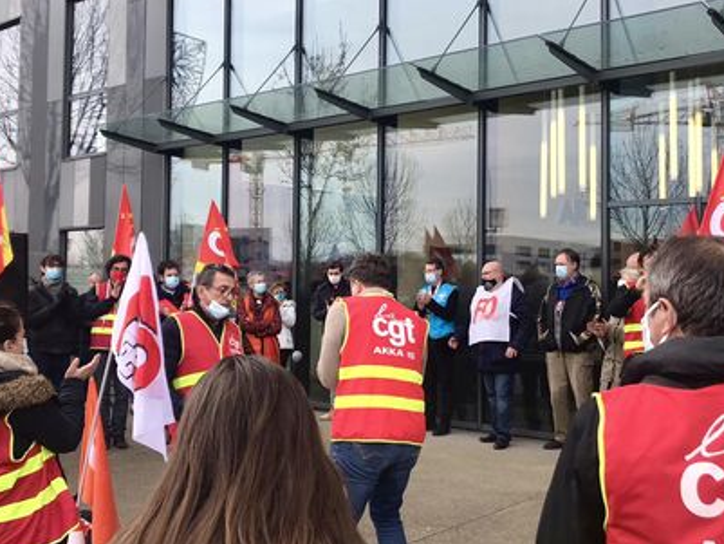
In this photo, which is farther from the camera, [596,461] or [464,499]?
[464,499]

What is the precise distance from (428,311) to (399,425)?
4.99m

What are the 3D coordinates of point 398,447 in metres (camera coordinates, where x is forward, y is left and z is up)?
(4.42, -0.18, -0.90)

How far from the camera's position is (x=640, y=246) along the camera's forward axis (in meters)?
8.62

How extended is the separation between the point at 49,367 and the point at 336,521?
8.10 meters

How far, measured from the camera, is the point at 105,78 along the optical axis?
1348 cm

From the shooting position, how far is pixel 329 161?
11241mm

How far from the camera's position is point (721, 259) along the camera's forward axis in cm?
208

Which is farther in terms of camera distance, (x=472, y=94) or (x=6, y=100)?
(x=6, y=100)

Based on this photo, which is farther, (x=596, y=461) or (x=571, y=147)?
(x=571, y=147)

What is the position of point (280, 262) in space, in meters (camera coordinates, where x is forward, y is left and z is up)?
(11.60, 1.11, 0.12)

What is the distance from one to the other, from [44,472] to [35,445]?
0.45 ft

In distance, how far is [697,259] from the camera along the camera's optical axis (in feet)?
6.84

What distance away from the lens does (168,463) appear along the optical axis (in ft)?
5.30

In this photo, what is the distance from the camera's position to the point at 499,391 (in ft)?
29.0

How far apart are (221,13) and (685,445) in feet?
38.6

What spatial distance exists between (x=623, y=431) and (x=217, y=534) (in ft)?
3.06

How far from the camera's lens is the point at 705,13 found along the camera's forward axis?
306 inches

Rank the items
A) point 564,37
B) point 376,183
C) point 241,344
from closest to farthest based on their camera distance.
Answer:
point 241,344, point 564,37, point 376,183

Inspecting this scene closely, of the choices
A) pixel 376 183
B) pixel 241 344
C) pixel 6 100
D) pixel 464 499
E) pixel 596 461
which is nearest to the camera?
pixel 596 461

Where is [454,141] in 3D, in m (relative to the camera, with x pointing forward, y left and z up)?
(10.05, -1.07, 1.52)

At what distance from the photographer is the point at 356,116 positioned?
34.8 feet

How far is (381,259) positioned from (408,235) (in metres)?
5.69
